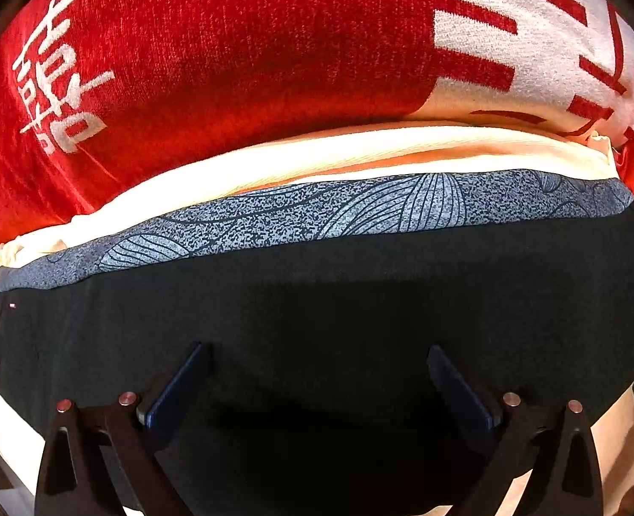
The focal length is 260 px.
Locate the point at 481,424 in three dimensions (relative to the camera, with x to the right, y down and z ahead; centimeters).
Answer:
(5.6, 5.5, 6.2)

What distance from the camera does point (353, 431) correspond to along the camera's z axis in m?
0.129

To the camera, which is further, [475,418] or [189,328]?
[189,328]

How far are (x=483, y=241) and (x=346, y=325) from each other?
112 mm

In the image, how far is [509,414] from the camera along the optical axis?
2.34 inches

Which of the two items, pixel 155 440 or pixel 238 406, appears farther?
pixel 238 406

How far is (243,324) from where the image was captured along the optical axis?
168 millimetres

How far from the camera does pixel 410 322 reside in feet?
0.494

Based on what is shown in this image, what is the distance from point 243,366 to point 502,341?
17.3 centimetres

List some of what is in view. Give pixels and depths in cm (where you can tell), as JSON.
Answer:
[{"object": "black pants", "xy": [315, 300], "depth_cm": 16.6}, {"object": "cream cloth", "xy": [298, 159]}, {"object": "red blanket", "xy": [230, 61]}]

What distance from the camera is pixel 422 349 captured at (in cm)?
14.1

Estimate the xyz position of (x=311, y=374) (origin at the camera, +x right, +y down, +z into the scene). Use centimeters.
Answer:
(-0.4, 7.1, 14.9)

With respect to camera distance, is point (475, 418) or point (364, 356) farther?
point (364, 356)

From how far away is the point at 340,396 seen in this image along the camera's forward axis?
0.140m

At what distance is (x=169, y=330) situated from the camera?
168 millimetres

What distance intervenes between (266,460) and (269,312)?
10.0cm

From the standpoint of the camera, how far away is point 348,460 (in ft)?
0.398

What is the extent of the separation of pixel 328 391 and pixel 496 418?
103 mm
